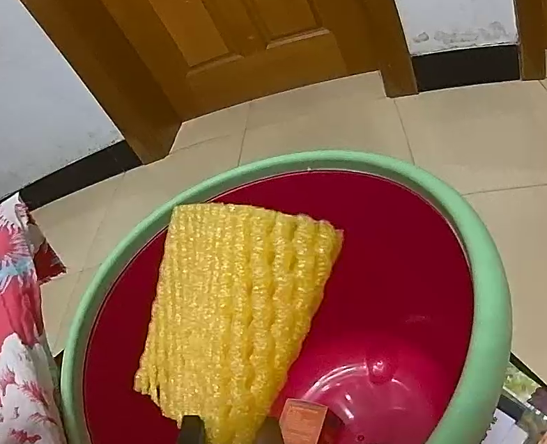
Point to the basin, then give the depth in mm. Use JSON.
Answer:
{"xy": [489, 304], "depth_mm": 145}

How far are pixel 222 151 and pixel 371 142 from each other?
0.496m

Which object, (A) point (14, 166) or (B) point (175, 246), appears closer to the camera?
(B) point (175, 246)

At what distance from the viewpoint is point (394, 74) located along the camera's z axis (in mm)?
1229

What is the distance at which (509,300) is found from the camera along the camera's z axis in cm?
14.9

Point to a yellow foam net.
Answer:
(231, 317)

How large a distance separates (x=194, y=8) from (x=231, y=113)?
0.425 m

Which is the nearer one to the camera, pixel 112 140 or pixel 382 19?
pixel 382 19

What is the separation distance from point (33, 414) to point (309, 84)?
1485 millimetres

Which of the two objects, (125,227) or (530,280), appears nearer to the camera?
(530,280)

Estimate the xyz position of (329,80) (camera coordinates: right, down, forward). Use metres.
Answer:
(0.209, -0.520, 1.493)

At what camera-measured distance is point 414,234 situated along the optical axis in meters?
0.250

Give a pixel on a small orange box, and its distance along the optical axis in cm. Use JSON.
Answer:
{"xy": [304, 426], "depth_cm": 35.7}

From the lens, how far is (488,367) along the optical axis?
132 mm

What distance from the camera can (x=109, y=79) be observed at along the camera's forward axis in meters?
1.304

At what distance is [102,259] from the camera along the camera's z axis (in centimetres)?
125.2

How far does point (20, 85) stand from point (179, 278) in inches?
60.50

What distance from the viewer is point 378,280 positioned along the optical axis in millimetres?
325

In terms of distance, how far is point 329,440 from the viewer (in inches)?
14.21

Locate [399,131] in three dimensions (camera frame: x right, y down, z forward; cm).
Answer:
(35.2, -26.4, 115.6)
